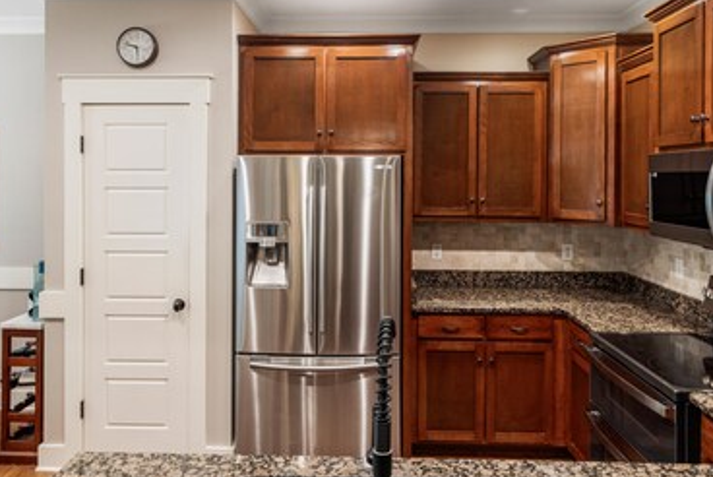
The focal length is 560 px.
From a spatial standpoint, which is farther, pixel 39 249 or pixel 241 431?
pixel 39 249

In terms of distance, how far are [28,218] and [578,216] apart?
3.68 metres

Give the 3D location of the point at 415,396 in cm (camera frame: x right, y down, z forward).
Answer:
(33, 88, 331)

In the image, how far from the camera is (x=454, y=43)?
3.67 metres

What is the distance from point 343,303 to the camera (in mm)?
3011

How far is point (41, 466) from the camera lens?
3254mm

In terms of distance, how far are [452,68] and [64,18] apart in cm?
238

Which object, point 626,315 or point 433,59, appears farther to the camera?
point 433,59

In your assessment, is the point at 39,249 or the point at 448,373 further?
the point at 39,249

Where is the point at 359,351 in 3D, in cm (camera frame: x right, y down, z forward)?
(1, 58, 305)

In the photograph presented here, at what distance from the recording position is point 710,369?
226 centimetres

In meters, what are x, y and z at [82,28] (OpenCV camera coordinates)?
(-1.50, -1.15, 2.91)

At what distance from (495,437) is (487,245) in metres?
1.17

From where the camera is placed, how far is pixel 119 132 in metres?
2.98

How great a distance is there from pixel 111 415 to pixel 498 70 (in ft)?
10.4

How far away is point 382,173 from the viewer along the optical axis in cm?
294

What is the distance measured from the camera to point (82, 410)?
10.4 feet

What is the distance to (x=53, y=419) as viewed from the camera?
3207mm

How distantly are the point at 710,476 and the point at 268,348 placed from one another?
84.7 inches

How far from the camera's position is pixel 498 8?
3.37m

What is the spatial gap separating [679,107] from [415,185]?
60.2 inches
